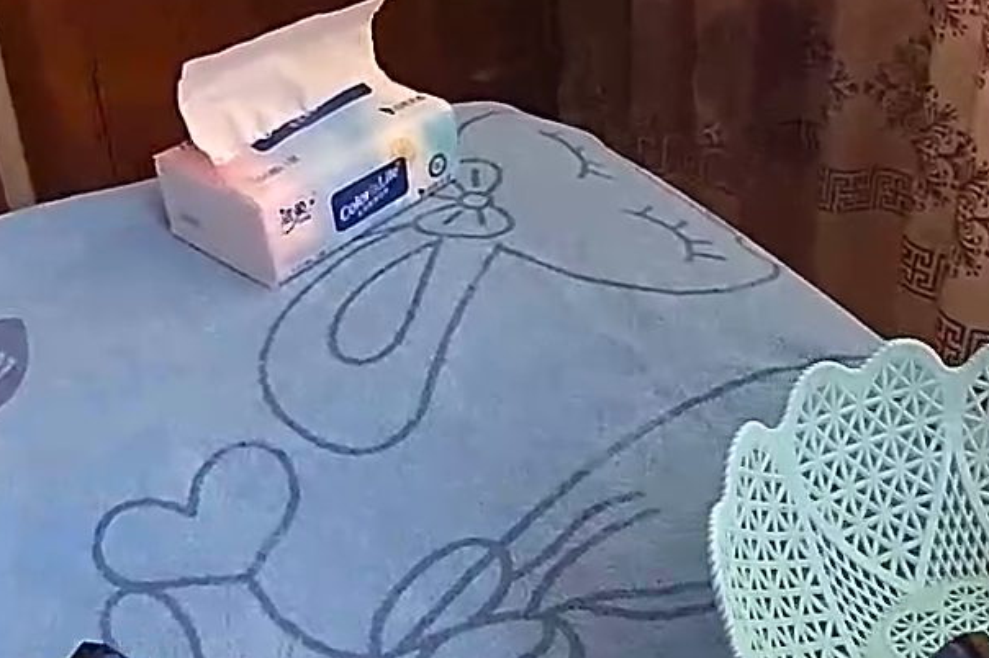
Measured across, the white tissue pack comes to 13.1 centimeters.
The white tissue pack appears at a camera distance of 45.1 centimeters.
